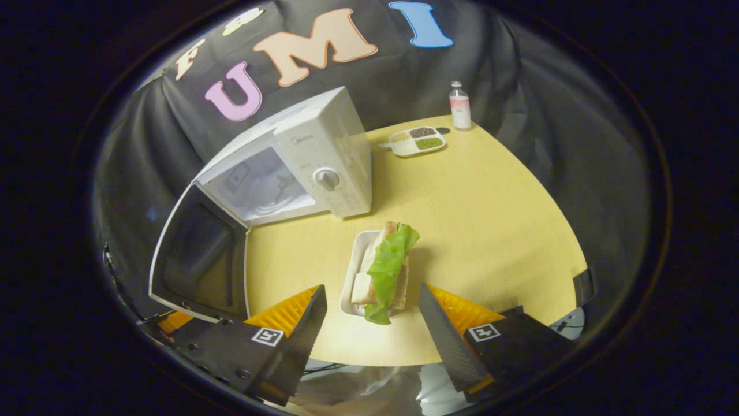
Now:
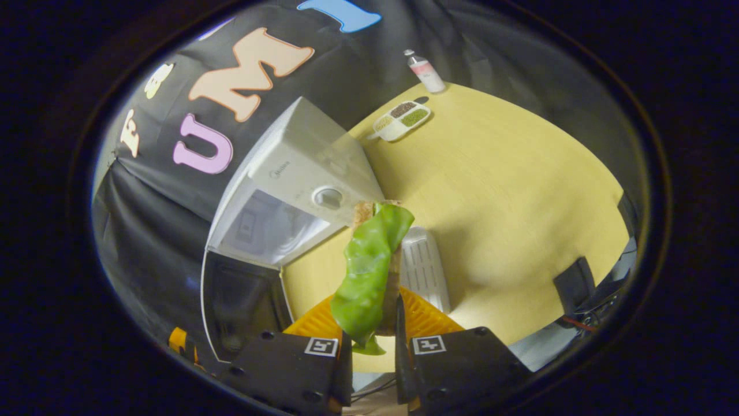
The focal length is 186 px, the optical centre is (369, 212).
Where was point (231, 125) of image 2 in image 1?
[270, 85]
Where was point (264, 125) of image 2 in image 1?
[299, 97]
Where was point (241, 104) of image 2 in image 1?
[290, 71]
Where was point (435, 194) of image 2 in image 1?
[415, 211]
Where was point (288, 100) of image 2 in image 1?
[331, 84]
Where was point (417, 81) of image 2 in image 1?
[448, 112]
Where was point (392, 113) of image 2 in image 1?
[411, 132]
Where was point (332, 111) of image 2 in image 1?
[361, 109]
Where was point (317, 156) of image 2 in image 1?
[335, 140]
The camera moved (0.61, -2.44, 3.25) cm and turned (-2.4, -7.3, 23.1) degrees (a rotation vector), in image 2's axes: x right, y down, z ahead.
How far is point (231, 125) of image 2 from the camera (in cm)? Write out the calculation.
Same point in image 1: (270, 85)
Lens distortion: too large to triangulate
Depth ≈ 44.8 cm
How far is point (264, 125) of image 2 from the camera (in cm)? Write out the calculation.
Same point in image 1: (299, 97)
Lens distortion: too large to triangulate
Depth ≈ 50.4 cm
